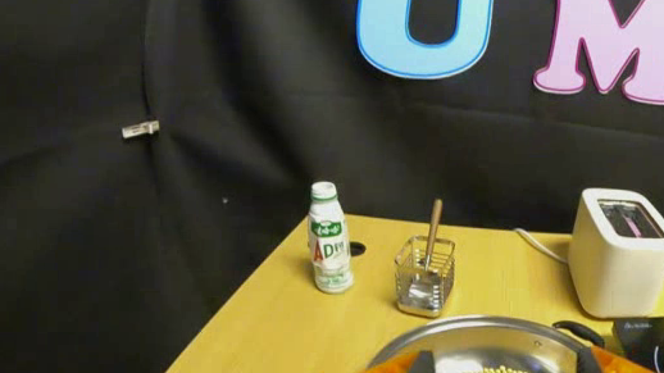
The depth of the spot at pixel [277, 9] is 90.5 centimeters.
The distance of the spot at pixel [609, 9] from the spot at pixel [205, 74] is about 98.3 centimeters.
The range from the camera to the spot at pixel [609, 9] is 66.8 centimeters.
Looking at the spot at pixel [471, 94] and the spot at pixel [444, 278], the one further back is the spot at pixel [471, 94].
From where the picture was taken, the spot at pixel [486, 278] is about 67.8 centimeters away.
